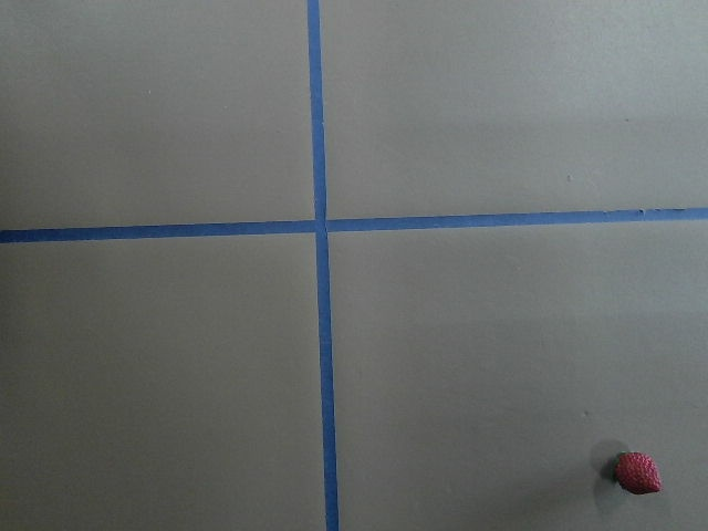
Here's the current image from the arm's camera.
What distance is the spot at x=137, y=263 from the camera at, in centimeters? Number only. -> 40.4
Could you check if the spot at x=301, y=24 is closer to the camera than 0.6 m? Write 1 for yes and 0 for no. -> 1
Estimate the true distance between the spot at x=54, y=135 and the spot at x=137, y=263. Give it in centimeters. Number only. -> 12.2
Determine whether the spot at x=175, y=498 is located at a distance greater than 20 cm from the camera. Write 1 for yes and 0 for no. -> 1
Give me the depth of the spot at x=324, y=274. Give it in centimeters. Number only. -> 41.0
